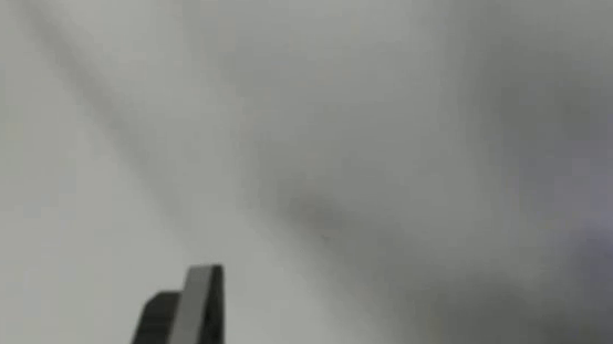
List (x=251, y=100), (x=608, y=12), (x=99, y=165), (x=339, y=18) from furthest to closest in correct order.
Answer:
(x=99, y=165) → (x=251, y=100) → (x=339, y=18) → (x=608, y=12)

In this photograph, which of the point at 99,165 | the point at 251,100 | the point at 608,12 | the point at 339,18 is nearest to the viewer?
the point at 608,12

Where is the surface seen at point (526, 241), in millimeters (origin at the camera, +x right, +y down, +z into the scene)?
(52, 17, 195)

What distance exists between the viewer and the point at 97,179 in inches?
9.20

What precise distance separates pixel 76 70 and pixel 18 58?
0.059 ft

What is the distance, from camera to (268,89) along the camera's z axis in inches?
7.68

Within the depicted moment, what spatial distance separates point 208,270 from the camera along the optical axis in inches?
5.95

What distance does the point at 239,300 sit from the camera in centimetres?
24.2

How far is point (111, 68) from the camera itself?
0.683 feet

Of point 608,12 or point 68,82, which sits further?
point 68,82

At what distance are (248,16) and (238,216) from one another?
2.36 inches

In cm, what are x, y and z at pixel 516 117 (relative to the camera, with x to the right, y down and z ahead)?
(4.5, -1.2, 17.7)

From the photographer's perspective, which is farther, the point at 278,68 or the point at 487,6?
the point at 278,68

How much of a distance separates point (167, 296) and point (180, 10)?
0.073m

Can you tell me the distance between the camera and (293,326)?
0.788ft

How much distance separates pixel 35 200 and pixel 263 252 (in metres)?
0.076

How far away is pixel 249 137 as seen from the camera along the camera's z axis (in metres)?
0.206

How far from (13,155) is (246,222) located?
75 millimetres

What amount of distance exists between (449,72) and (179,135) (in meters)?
0.075

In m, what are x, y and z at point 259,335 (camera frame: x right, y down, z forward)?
(-0.015, 0.051, 0.248)

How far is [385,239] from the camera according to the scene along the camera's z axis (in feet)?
0.686

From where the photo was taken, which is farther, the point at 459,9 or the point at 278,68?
the point at 278,68

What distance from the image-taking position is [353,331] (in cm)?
23.3
